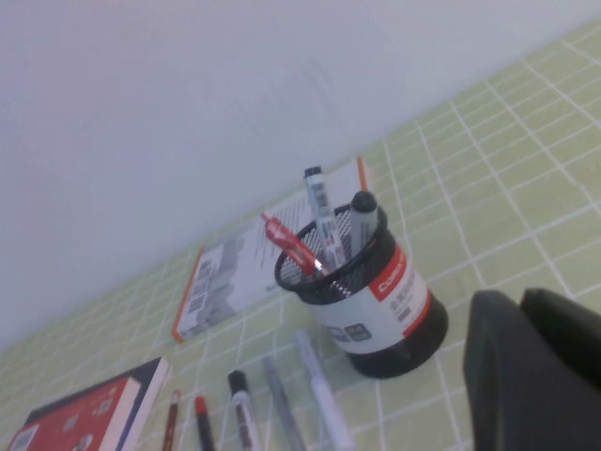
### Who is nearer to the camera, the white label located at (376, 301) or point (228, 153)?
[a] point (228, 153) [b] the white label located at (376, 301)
[b]

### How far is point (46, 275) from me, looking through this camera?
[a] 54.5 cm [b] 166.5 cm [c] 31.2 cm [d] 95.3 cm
[d]

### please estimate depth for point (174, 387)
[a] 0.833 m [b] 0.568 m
[b]

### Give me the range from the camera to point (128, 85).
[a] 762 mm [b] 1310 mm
[a]

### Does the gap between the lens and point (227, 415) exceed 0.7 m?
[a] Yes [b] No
[b]

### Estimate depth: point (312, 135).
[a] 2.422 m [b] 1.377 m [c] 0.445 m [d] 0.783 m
[d]

